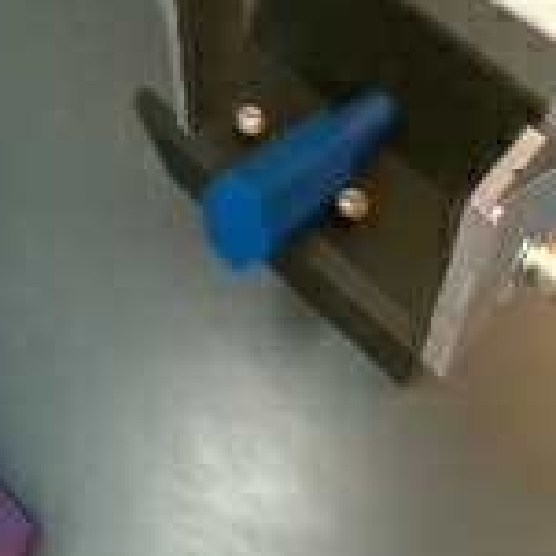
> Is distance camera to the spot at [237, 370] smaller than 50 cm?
yes
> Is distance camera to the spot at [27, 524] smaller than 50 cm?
yes
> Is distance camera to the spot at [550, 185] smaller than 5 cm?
no
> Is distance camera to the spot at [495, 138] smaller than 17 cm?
no
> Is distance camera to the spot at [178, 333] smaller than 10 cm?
no
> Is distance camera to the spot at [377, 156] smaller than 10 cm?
no
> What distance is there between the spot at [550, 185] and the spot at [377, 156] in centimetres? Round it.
14
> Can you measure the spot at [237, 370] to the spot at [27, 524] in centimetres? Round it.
9
